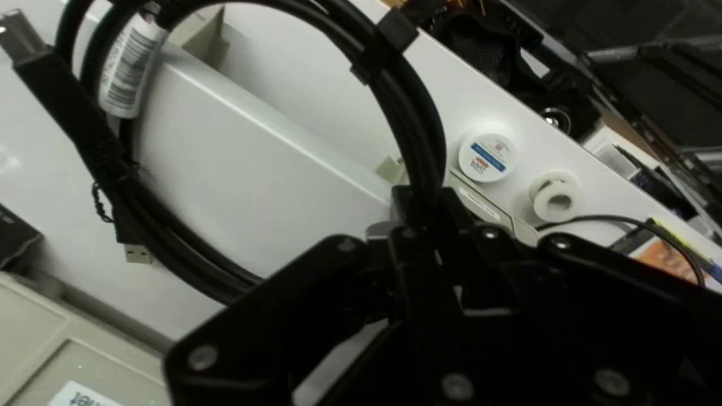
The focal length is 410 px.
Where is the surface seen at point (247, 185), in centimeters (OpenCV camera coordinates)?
(-5.2, -0.8, 18.5)

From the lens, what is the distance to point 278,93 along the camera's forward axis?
55.9 centimetres

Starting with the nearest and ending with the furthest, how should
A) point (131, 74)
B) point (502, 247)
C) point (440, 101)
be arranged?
point (502, 247) < point (131, 74) < point (440, 101)

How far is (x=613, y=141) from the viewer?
836 millimetres

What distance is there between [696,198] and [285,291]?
2.904ft

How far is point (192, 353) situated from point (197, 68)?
131mm

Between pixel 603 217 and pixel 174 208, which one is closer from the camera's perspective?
pixel 174 208

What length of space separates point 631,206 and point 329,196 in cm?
52.8

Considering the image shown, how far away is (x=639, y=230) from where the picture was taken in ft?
1.860

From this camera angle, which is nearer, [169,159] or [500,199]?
[169,159]

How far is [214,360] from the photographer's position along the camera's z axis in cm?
7.9

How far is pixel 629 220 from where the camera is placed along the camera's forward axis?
1.813 ft

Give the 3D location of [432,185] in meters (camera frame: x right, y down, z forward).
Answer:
(0.025, -0.007, 0.146)

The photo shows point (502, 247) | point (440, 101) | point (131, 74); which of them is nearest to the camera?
point (502, 247)

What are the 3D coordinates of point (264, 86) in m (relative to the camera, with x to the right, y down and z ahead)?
(-0.134, -0.159, 0.559)

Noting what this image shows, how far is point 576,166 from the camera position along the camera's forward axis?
21.18 inches

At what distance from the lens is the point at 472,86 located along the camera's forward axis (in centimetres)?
50.5

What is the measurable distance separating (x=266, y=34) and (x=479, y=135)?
296 millimetres

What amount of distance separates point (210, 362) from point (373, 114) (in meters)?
0.493

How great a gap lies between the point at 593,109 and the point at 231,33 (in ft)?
2.279

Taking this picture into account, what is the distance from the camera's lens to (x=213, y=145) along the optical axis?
17.8 centimetres

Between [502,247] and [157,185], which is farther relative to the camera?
[157,185]

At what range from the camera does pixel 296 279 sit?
4.02 inches
